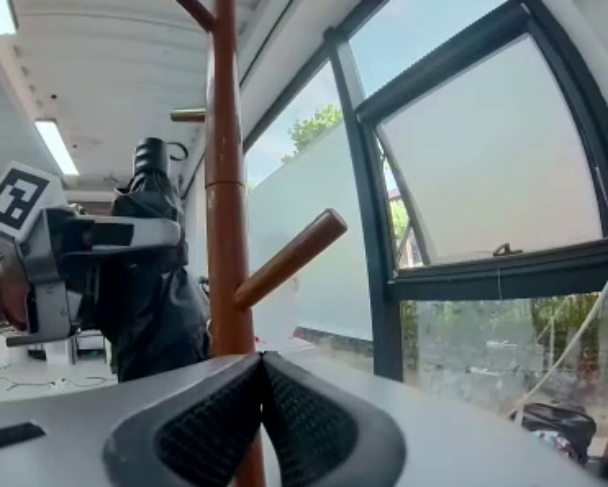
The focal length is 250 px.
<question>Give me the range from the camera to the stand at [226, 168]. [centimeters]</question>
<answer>roughly 18.6 cm</answer>
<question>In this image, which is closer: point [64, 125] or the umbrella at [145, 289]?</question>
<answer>the umbrella at [145, 289]</answer>
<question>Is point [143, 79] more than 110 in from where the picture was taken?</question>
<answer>no</answer>
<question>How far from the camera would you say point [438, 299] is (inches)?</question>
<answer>roughly 35.4 in</answer>
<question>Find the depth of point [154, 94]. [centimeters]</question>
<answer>roughly 179.6 cm</answer>
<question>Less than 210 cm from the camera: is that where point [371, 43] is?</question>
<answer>yes</answer>
